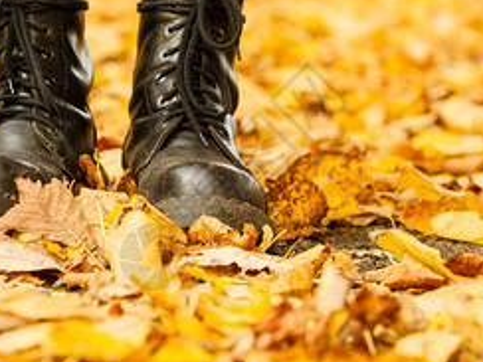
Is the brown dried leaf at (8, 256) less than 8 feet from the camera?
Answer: Yes
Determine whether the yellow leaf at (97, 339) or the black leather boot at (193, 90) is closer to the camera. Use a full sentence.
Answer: Looking at the yellow leaf at (97, 339) and the black leather boot at (193, 90), what sits nearer the lens is the yellow leaf.
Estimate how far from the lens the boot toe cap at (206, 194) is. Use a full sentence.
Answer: The camera is separated from the boot toe cap at (206, 194) by 4.2 feet.
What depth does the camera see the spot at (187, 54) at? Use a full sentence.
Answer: The spot at (187, 54) lies at roughly 4.4 feet from the camera.
